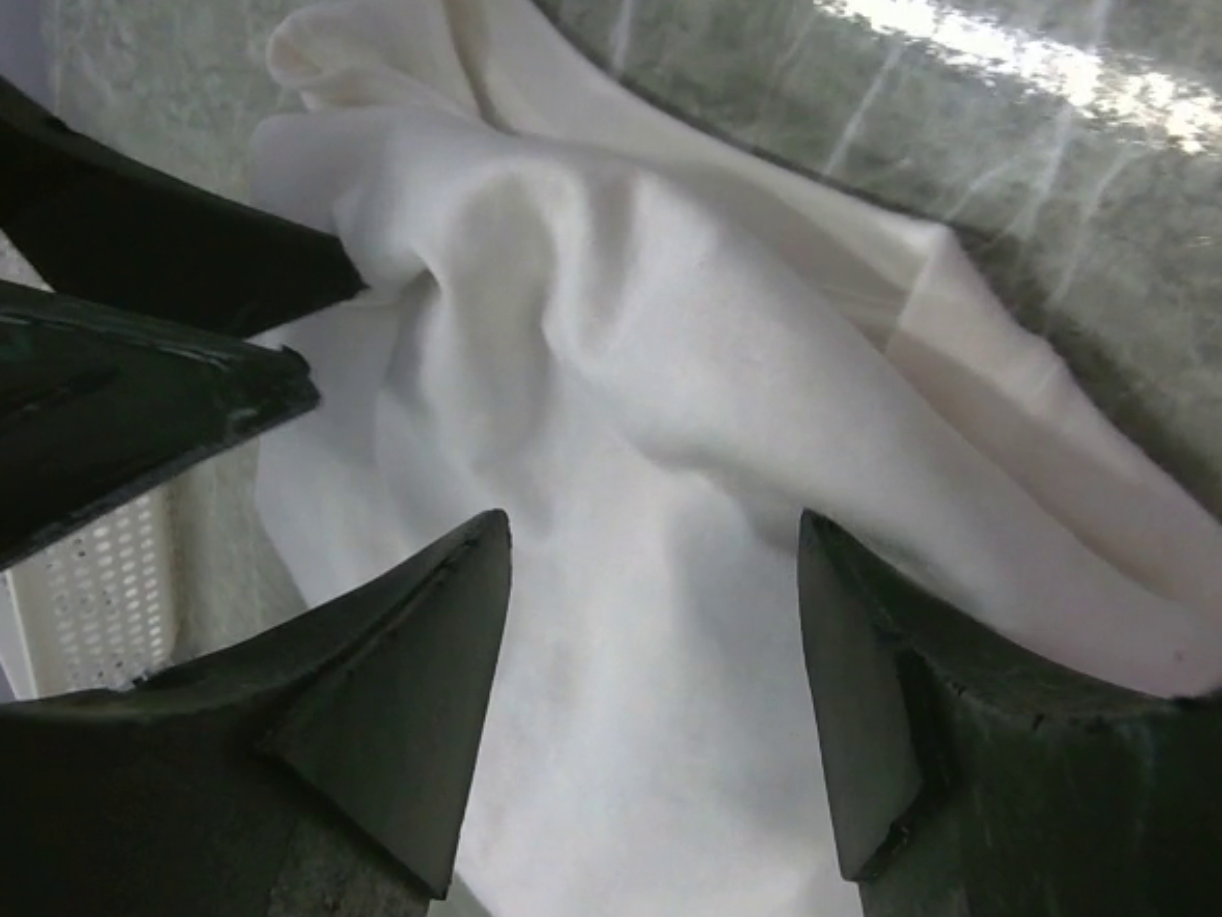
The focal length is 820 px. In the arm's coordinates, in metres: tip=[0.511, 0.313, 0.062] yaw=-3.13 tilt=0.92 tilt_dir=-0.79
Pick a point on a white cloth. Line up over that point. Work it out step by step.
White cloth: pixel (629, 337)
Going straight down, the gripper lands at: (711, 504)
Error right in the picture ≈ -0.010 m
Error up in the picture ≈ 0.034 m
Picture right, in the arm's axes = (cos(yaw), sin(yaw)) = (cos(-3.13), sin(-3.13)) = (-1.000, -0.012)
Picture up, in the arm's axes = (-sin(yaw), cos(yaw)) = (0.012, -1.000)
Move = error right × picture right + error up × picture up = -0.010 × (-1.000, -0.012) + 0.034 × (0.012, -1.000) = (0.010, -0.034) m
Target = tip + move = (0.511, 0.313) + (0.010, -0.034) = (0.521, 0.279) m
Length of the move = √(0.010² + (-0.034)²) = 0.035 m
Already lined up (within 0.02 m)? 0.035 ≥ 0.02, so no
